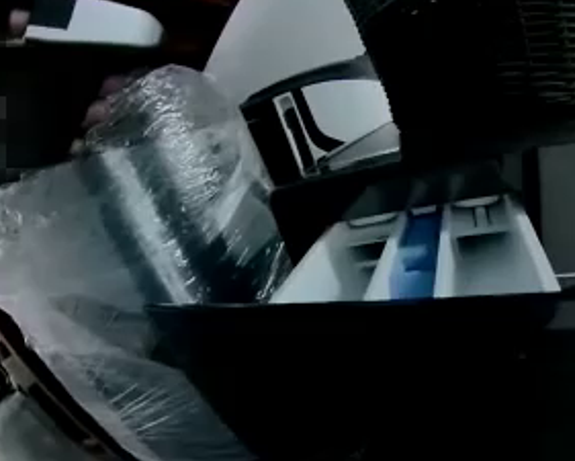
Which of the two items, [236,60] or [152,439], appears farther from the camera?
[236,60]

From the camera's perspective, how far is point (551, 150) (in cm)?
13.9

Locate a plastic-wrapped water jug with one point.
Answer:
(129, 220)

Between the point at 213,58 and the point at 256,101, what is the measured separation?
866 mm

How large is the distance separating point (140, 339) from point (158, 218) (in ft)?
0.66

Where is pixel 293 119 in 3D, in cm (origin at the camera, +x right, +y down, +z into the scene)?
(1.3, -40.2, 113.9)

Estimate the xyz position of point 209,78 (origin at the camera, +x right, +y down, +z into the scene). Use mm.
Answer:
(-184, -343, 708)

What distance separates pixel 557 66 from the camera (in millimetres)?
189

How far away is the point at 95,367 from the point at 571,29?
844mm

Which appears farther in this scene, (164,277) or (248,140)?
(248,140)

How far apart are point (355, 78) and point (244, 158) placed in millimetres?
603

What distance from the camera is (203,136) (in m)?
0.62

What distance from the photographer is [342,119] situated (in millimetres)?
1105

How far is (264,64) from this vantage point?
1.65 meters

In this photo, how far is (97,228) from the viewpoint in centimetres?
47.8

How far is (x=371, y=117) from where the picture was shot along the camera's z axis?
3.567 feet

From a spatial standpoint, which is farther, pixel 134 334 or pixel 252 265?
pixel 252 265

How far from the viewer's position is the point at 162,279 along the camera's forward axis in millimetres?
524
